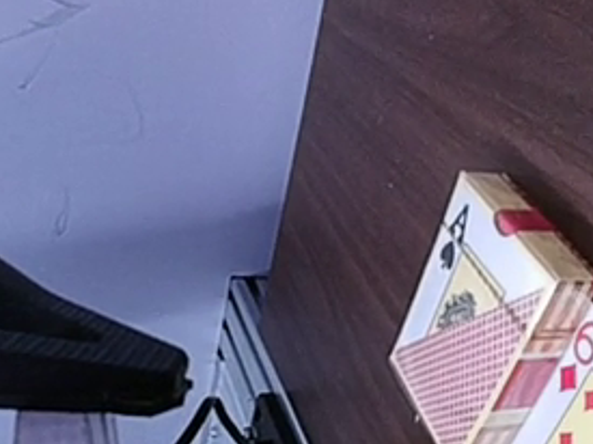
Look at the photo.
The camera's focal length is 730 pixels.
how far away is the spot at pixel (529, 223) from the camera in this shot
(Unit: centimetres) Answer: ~23.6cm
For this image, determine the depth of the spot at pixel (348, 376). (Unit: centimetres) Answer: ~39.0cm
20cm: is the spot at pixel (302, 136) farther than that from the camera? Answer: Yep
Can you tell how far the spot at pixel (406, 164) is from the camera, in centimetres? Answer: ~33.8cm
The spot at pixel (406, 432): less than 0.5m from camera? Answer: Yep
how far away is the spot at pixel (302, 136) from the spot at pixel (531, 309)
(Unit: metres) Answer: ~0.256m
